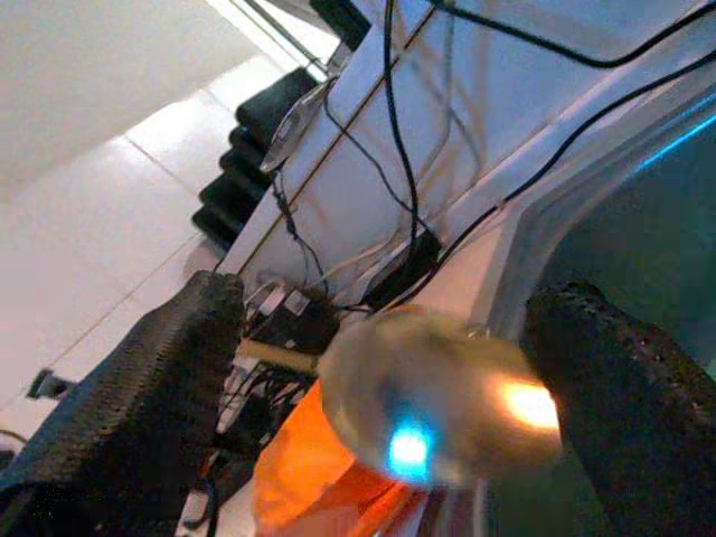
From the lens, pixel (561, 159) is about 45.6 centimetres away.
Given pixel (622, 425) and pixel (547, 96), the farther one from the lens is pixel (547, 96).
Pixel (371, 152) appears at a camera distance of 54.2 centimetres.
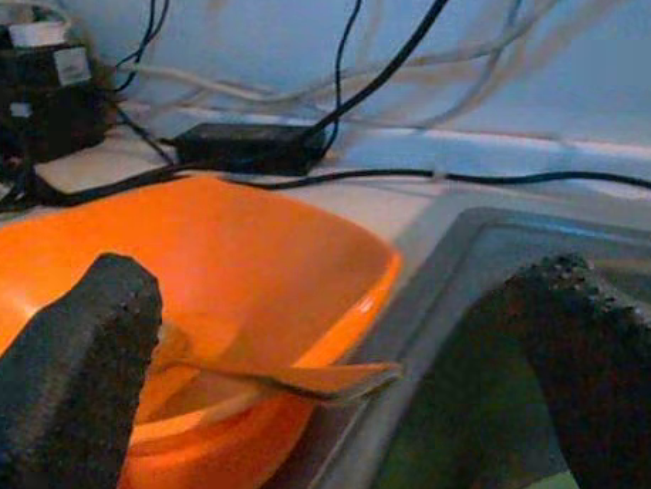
From the lens, pixel (449, 219) is about 42.6 centimetres away.
Given pixel (105, 127) and pixel (510, 286), the farther one from the lens is pixel (105, 127).
Pixel (300, 469) appears at a camera distance of 22.4 centimetres.
